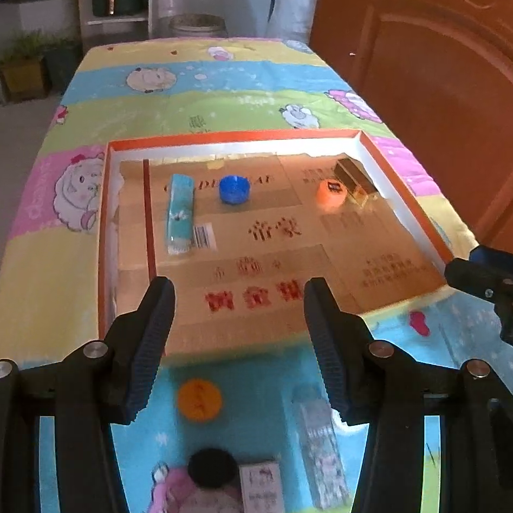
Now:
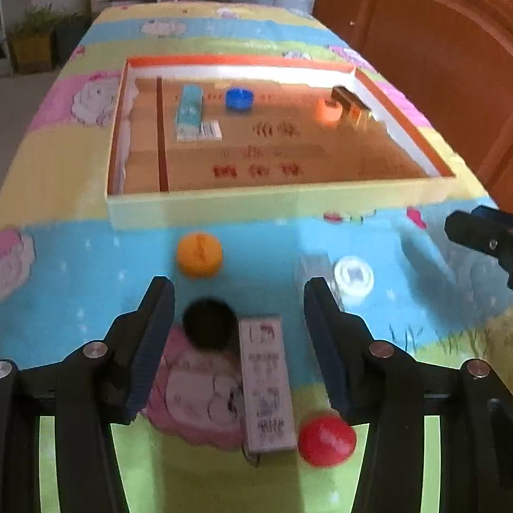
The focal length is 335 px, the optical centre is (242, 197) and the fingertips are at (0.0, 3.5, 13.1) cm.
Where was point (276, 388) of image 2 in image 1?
out of view
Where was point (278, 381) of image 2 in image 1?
out of view
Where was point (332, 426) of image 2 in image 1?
out of view
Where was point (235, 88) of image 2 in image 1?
[230, 173]
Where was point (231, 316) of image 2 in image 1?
[232, 460]
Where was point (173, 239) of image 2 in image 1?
[172, 390]
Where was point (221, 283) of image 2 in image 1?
[221, 429]
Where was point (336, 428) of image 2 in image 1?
out of view
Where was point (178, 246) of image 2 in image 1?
[177, 398]
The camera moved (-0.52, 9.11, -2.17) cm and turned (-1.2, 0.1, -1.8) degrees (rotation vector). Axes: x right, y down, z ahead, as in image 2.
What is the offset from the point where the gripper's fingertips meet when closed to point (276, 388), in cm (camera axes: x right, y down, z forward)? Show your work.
Match in image 1: out of view, so can't triangulate
Estimated depth ≈ 15.4 cm
Right of the camera ≈ 1.8 cm
Down from the camera ≈ 10.0 cm
From the fingertips = (right, down, depth) − fingertips = (1.8, 10.0, 15.4) − (0.0, 3.5, 13.1) = (1.8, 6.5, 2.3) cm
Is that point where the fingertips would close? no
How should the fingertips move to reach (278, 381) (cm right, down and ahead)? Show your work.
Match in image 1: out of view, so can't triangulate
Estimated depth ≈ 15.7 cm
Right of the camera ≈ 1.9 cm
Down from the camera ≈ 9.7 cm
From the fingertips = (right, down, depth) − fingertips = (1.9, 9.7, 15.7) − (0.0, 3.5, 13.1) = (1.9, 6.2, 2.6) cm
Is that point where the fingertips would close? no
